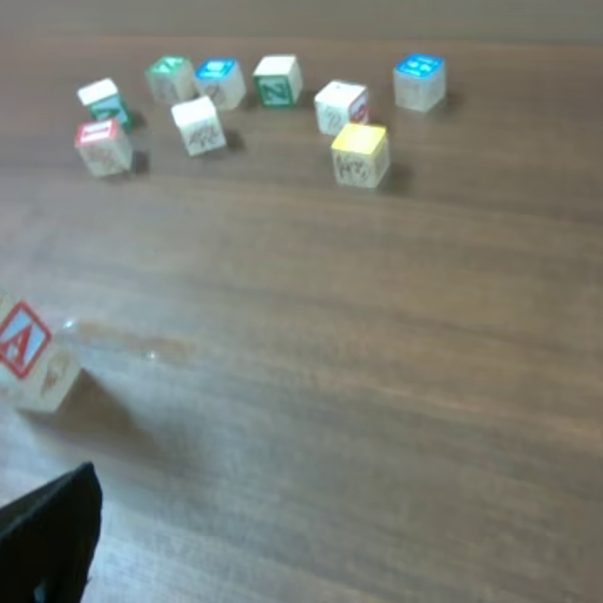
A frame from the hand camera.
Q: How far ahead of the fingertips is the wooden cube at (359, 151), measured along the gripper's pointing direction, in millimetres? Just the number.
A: 294
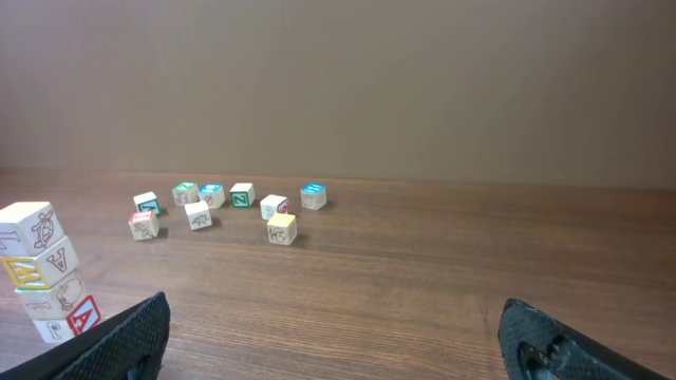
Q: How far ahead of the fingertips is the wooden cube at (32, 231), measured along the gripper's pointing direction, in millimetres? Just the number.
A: 139
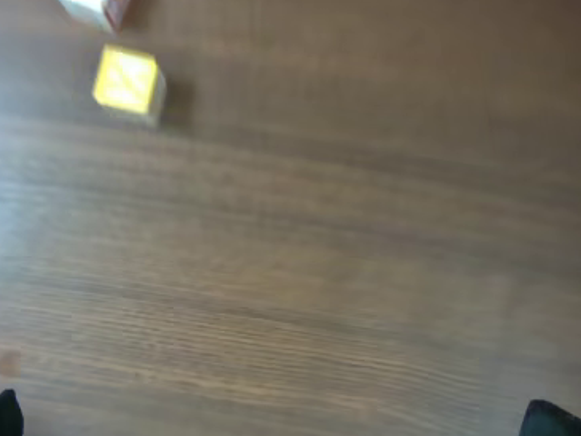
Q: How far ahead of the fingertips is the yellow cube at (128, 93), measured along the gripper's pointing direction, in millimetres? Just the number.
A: 226
